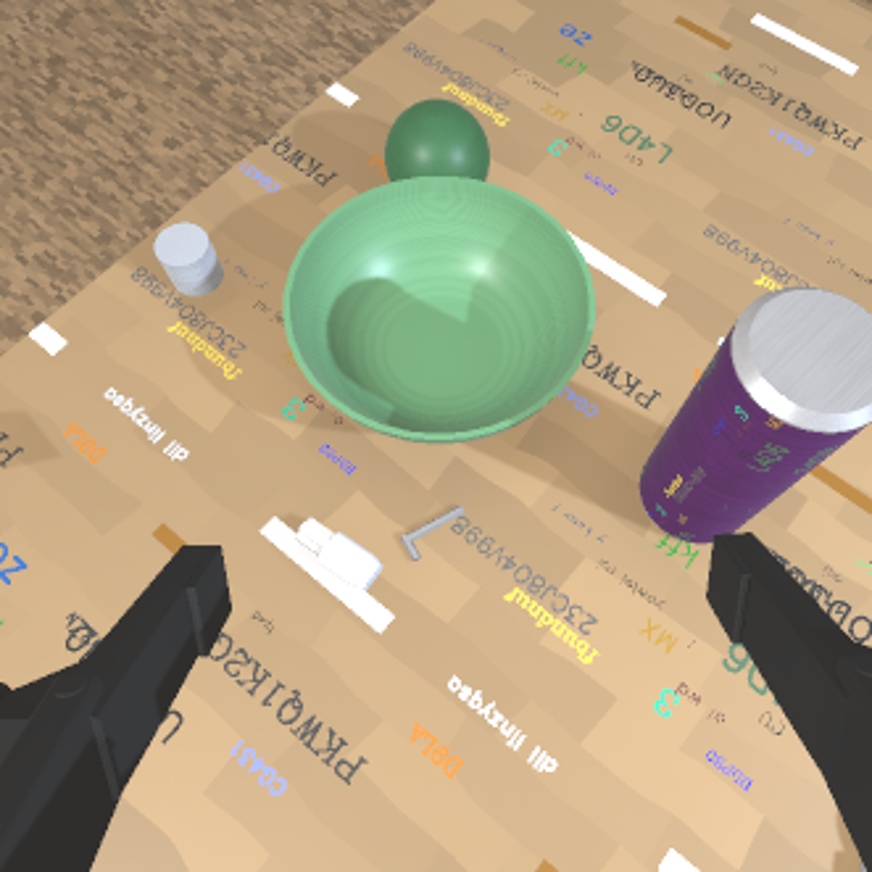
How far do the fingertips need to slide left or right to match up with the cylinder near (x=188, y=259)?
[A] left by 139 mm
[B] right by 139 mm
A
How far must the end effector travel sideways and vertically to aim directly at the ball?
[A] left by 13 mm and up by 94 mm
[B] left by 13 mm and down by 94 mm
A
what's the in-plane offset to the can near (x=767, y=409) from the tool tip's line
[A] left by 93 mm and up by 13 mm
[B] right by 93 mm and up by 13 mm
B
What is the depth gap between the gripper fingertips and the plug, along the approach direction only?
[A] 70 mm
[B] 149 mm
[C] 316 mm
B
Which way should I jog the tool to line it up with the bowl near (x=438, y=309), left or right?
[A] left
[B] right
A
